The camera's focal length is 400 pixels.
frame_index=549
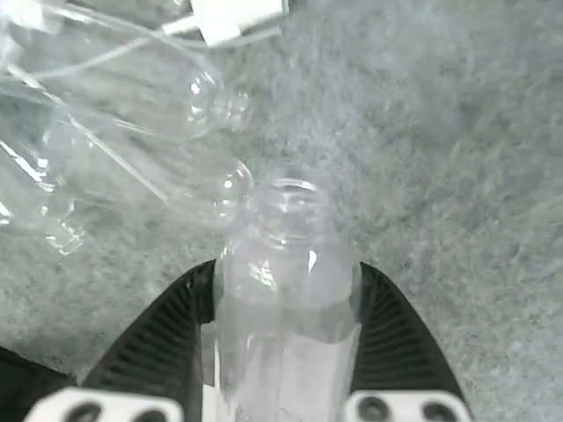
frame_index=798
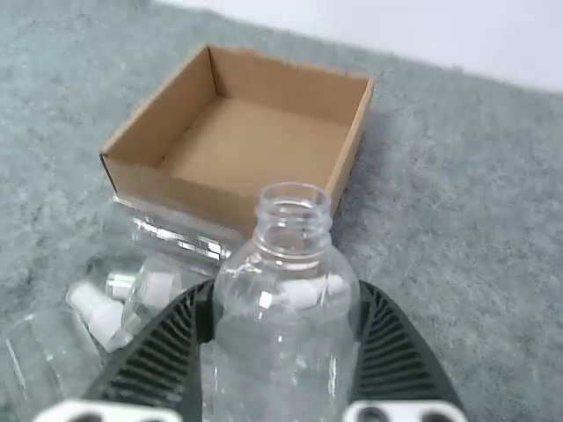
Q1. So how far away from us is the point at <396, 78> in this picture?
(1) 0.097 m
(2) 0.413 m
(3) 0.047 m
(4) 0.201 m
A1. (2) 0.413 m

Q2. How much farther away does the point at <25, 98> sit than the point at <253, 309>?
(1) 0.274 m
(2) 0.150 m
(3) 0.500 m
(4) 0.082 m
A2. (1) 0.274 m

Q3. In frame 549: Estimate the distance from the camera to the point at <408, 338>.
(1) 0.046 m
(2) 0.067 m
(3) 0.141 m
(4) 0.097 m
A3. (4) 0.097 m

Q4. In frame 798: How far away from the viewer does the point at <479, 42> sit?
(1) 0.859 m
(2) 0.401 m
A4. (2) 0.401 m

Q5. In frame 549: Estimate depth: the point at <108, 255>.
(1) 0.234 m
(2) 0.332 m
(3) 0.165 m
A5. (1) 0.234 m

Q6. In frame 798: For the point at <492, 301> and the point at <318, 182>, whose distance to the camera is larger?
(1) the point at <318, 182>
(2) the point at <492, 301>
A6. (1) the point at <318, 182>

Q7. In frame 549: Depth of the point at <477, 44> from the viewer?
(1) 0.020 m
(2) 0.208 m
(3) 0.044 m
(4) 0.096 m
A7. (2) 0.208 m

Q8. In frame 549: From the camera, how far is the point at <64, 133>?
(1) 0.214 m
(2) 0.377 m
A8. (1) 0.214 m

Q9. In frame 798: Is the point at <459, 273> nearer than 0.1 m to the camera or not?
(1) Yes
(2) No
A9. (2) No

